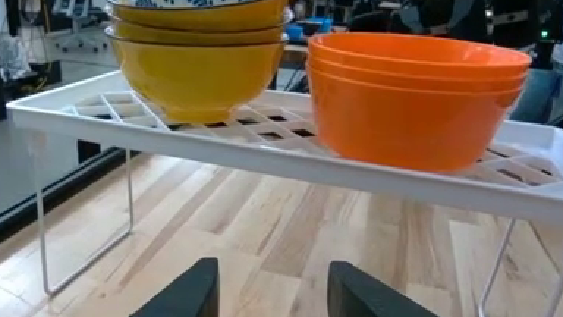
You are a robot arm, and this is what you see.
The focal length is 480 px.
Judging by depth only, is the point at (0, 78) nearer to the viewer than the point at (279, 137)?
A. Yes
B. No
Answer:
B. No
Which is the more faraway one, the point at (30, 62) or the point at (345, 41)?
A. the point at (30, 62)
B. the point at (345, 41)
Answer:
A. the point at (30, 62)
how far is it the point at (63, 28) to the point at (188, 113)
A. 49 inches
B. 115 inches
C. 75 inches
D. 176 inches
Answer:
D. 176 inches
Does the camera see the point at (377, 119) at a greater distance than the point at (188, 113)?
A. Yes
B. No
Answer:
B. No
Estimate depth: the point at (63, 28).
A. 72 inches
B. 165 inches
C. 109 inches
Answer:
B. 165 inches
